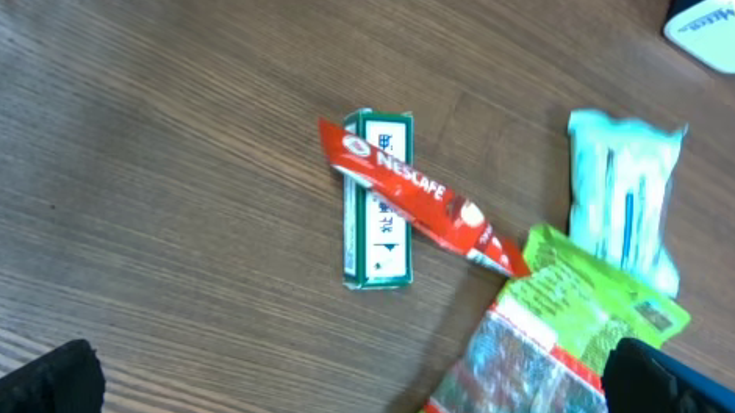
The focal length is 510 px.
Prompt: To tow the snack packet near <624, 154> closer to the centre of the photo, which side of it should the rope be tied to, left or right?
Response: Left.

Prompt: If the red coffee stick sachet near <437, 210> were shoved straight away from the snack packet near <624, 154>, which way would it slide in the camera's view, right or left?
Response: Left.

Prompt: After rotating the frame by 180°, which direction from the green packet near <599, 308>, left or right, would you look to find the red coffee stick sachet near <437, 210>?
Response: Right.

